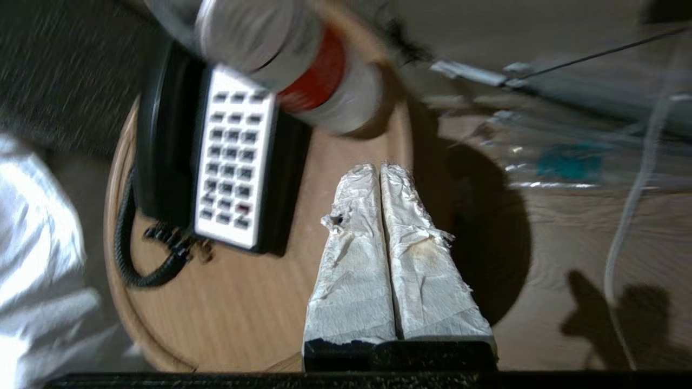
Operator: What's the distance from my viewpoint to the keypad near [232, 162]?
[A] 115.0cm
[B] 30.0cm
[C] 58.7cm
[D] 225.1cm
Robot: [B]
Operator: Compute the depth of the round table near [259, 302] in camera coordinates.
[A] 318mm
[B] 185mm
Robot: [A]
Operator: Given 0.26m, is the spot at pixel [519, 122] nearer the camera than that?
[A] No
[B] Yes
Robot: [A]
